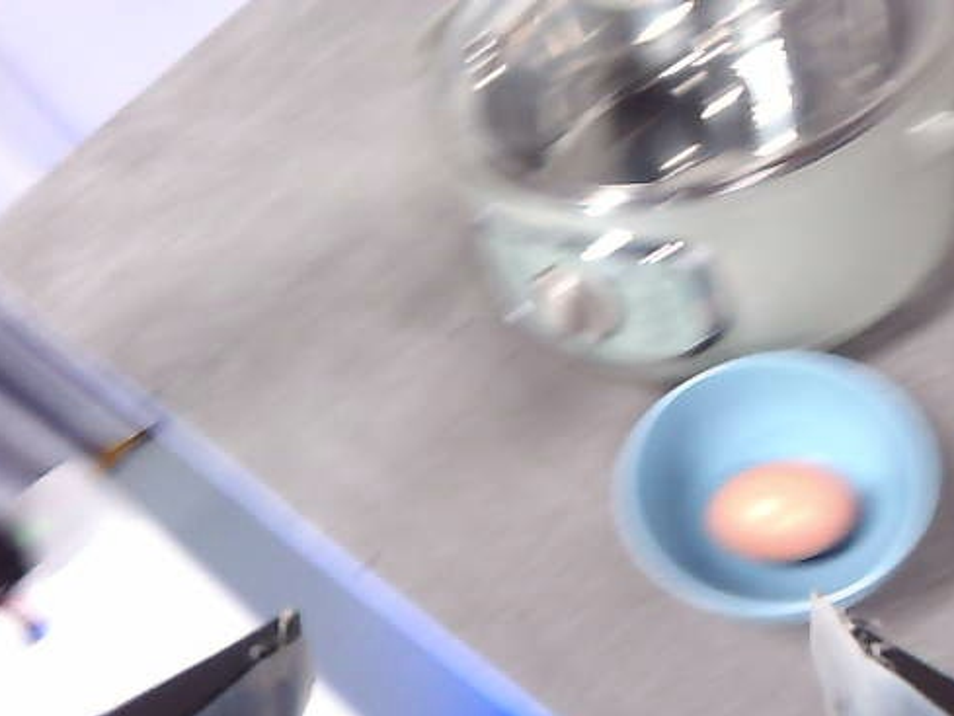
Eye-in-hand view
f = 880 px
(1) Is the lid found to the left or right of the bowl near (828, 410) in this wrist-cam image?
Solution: Left
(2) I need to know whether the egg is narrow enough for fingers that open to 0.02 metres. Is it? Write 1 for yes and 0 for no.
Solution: 0
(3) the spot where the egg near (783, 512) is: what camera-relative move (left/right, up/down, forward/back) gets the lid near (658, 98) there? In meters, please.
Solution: Right by 0.040 metres / down by 0.219 metres / back by 0.115 metres
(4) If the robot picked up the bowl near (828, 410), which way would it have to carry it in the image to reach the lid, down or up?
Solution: Up
